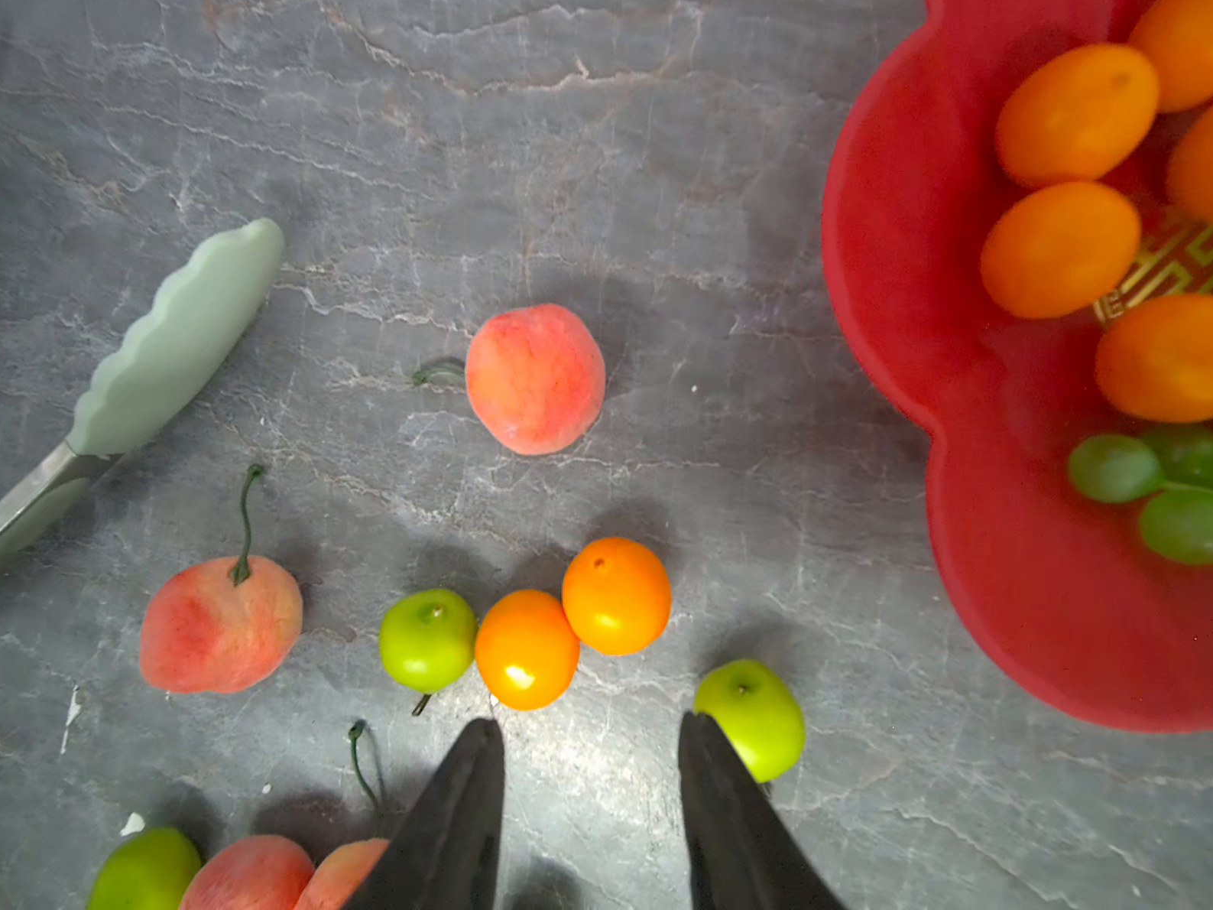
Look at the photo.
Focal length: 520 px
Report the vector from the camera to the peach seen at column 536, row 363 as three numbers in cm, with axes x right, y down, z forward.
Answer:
[-1.4, -2.1, 13.7]
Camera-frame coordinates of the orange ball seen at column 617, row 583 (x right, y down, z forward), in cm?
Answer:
[0.8, 3.6, 14.9]
